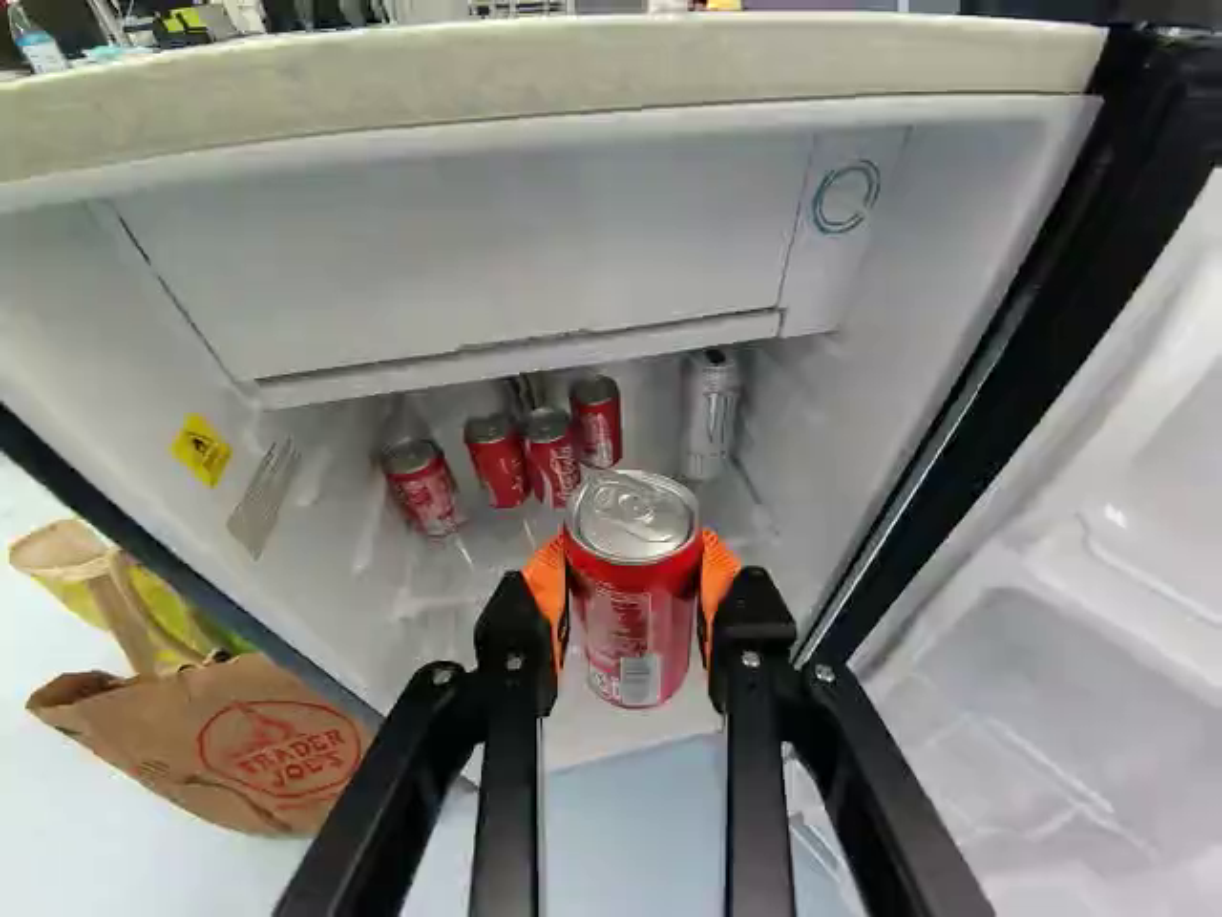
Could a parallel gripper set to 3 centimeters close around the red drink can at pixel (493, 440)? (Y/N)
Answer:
N
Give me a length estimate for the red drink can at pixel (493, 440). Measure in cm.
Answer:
About 10.0 centimeters
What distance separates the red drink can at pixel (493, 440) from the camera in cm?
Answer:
About 45.5 centimeters
